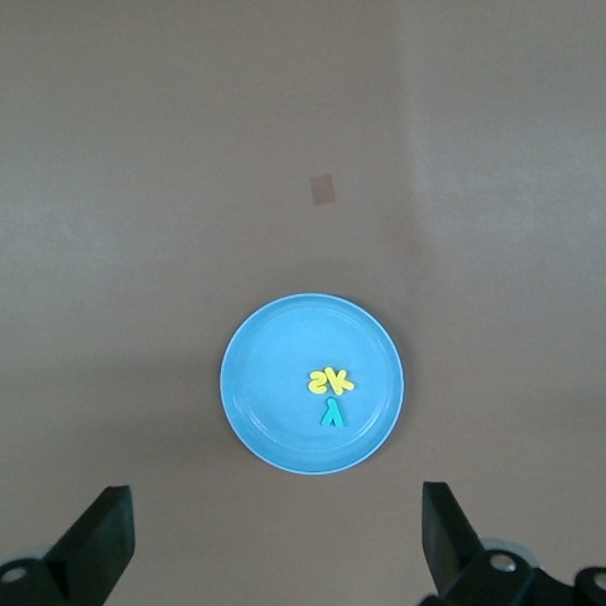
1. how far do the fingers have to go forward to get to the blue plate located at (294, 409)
378 mm.
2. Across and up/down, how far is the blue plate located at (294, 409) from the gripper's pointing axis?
8 mm left / 84 mm down.
